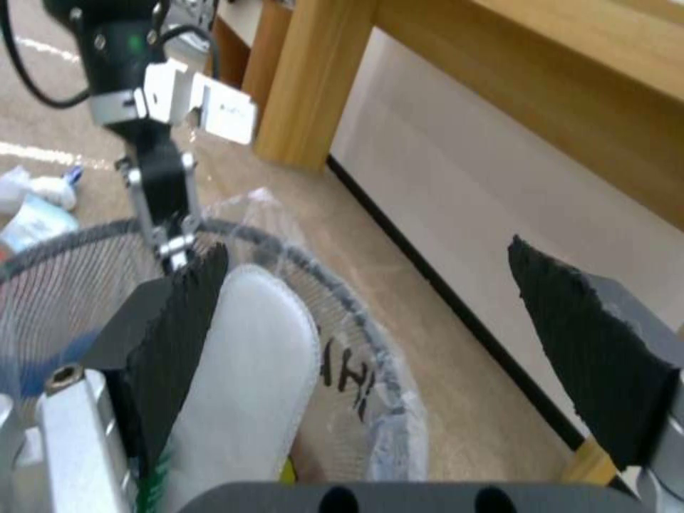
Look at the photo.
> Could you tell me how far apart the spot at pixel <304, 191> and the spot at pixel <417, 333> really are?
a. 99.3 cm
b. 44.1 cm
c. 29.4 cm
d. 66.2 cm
d.
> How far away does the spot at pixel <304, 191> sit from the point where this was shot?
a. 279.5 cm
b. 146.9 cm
b.
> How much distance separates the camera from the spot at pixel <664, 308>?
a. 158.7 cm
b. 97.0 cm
b.
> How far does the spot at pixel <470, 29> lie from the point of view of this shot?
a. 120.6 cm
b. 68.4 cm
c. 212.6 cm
a.
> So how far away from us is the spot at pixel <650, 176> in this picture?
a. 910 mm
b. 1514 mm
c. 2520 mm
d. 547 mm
a.
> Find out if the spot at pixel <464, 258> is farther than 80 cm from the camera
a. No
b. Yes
b.
